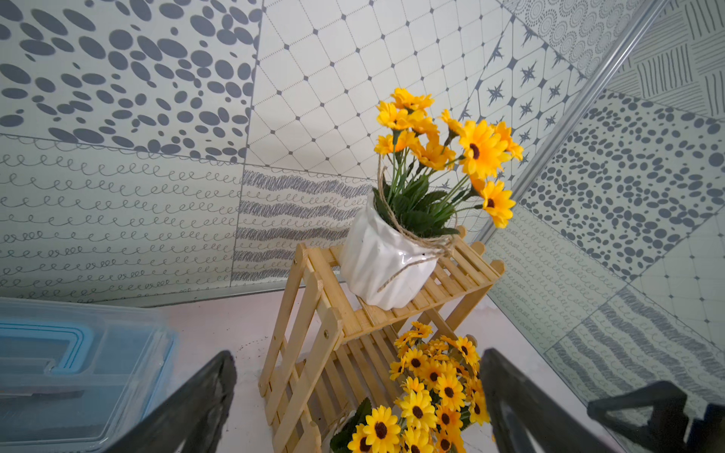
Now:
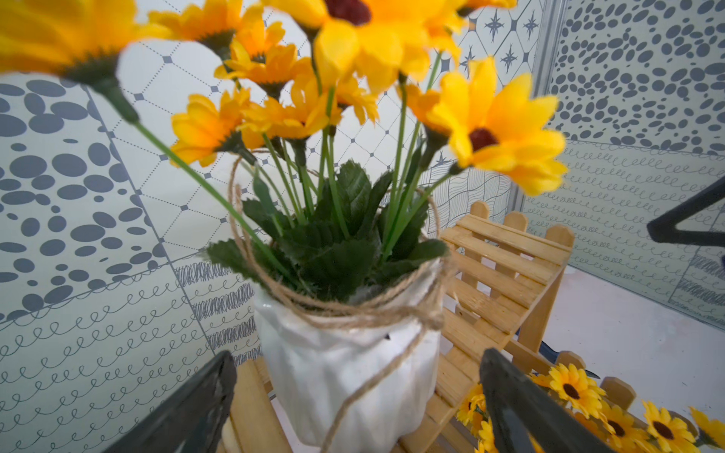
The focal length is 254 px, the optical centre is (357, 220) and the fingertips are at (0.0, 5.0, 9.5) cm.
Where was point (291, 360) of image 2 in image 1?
[380, 247]
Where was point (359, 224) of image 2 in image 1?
[420, 207]
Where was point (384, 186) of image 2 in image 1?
[438, 196]
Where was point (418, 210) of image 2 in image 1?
[450, 214]
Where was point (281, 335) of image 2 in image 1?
[380, 235]
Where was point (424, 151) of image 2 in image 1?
[466, 194]
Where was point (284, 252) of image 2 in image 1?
[393, 203]
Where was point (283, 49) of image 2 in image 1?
[427, 116]
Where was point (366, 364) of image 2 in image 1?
[410, 260]
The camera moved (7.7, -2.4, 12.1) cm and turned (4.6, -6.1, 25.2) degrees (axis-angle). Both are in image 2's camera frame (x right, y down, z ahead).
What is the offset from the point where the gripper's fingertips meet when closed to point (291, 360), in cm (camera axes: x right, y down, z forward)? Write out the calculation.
Match in image 1: (380, 247)
Lens distortion: small
Corrected for the turn = (380, 247) rotated by (-4.6, 6.1, -25.2) degrees = (421, 249)
Disparity in x = 421 − 291 = 130 px
Pixels from centre = 421 − 357 = 64 px
Depth = (focal length × move right − pixels from centre × move ahead) / disparity = (254 × 7.7 − 64 × 12.1) / 130 = (1955.8 − 774.4) / 130 = 1181.4 / 130 = 9.1 cm
Right of the camera ≈ -2.4 cm
Down from the camera ≈ 4.7 cm
Offset = (right, down, depth) − fingertips = (-2.4, 4.7, 9.1) − (0.0, 5.0, 9.5) = (-2.4, -0.3, -0.4) cm
Between the fingers? maybe
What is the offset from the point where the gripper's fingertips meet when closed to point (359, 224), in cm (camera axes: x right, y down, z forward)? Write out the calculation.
Match in image 1: (420, 207)
Lens distortion: small
Corrected for the turn = (420, 207) rotated by (-4.6, 6.1, -25.2) degrees = (441, 194)
Disparity in x = 441 − 359 = 82 px
Pixels from centre = 441 − 357 = 84 px
Depth = (focal length × move right − pixels from centre × move ahead) / disparity = (254 × 7.7 − 84 × 12.1) / 82 = (1955.8 − 1016.4) / 82 = 939.4 / 82 = 11.5 cm
Right of the camera = (x − centre x) × depth / focal length = (359 − 357) × 11.5 / 254 = 0.1 cm
Down from the camera = (y − centre y) × depth / focal length = (224 − 220) × 11.5 / 254 = 0.2 cm
Offset = (right, down, depth) − fingertips = (0.1, 0.2, 11.5) − (0.0, 5.0, 9.5) = (0.1, -4.8, 2.0) cm
Between the fingers? no
